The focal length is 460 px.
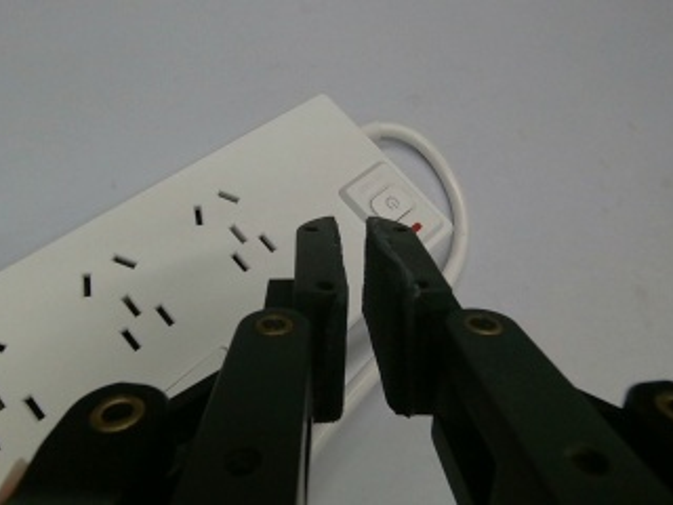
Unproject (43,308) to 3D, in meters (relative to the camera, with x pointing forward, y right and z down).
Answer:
(0.137, -0.091, 0.017)

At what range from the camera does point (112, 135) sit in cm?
19.3

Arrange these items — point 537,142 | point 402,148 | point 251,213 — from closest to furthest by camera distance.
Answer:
point 251,213 → point 402,148 → point 537,142

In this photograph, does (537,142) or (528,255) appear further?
(537,142)

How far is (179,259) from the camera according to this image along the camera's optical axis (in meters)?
0.155

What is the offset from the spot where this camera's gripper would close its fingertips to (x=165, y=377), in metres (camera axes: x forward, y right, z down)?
(0.024, -0.058, 0.031)

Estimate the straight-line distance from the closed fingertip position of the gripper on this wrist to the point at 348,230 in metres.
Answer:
0.065

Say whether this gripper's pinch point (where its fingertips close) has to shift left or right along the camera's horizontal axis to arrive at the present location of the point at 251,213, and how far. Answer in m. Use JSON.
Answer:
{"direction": "left", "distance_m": 0.037}

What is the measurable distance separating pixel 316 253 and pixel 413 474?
12.1 cm

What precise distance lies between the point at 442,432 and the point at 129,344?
10.4cm

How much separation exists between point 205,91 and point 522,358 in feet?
0.647

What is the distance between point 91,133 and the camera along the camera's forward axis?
0.191 m

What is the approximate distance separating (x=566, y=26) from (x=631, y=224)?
15.5 centimetres

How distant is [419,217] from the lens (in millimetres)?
186

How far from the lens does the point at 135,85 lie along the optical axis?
207 mm

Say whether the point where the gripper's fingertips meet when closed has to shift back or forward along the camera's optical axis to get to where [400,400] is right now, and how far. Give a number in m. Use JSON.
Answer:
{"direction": "back", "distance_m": 0.031}

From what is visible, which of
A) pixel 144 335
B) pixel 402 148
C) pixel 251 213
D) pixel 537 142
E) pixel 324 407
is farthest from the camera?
pixel 537 142

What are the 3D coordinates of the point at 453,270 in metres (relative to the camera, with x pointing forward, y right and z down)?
(0.204, 0.051, 0.008)

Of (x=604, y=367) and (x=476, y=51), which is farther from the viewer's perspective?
(x=476, y=51)

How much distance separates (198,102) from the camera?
8.36 inches

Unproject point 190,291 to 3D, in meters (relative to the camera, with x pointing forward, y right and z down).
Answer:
(0.151, -0.049, 0.013)

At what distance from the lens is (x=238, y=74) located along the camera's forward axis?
22.5cm

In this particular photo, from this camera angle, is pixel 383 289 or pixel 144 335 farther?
pixel 144 335

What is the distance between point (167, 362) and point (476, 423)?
106 mm

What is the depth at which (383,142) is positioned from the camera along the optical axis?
0.753ft

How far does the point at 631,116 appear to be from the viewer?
0.299 m

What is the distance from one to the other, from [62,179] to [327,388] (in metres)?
0.158
